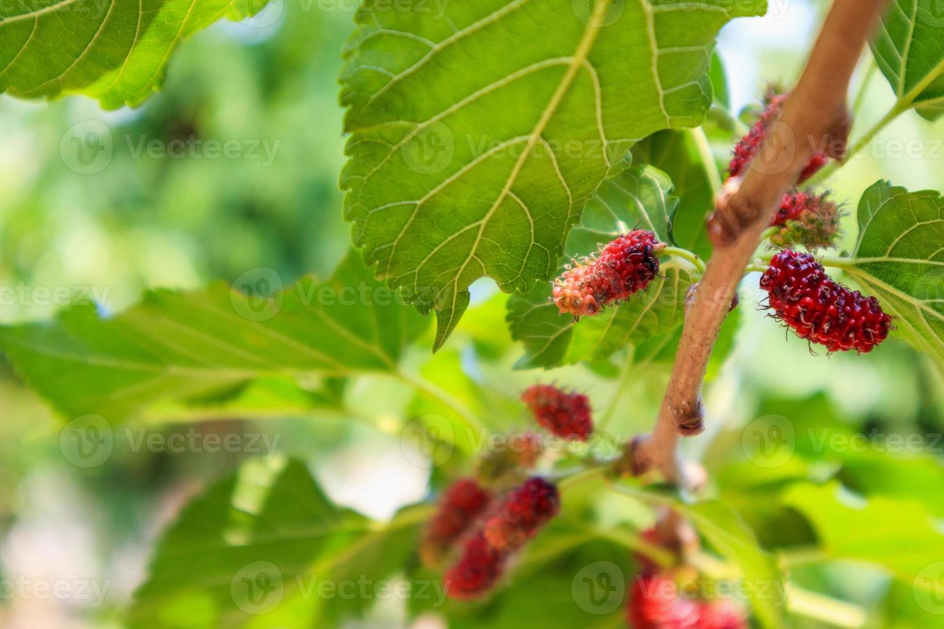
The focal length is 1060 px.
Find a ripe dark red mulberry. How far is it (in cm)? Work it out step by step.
Pixel: (822, 305)
Endpoints: (767, 270), (880, 342)
Span in the image = sqrt((880 - 767)^2 + (342 - 270)^2) = 134 px
Actual span: about 2.3 cm
Distance = focal length * actual span / span in the image = 1060 * 2.3 / 134 = 18.2 cm
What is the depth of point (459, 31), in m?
0.176
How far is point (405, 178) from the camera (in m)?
0.183
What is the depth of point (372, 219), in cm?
18.6
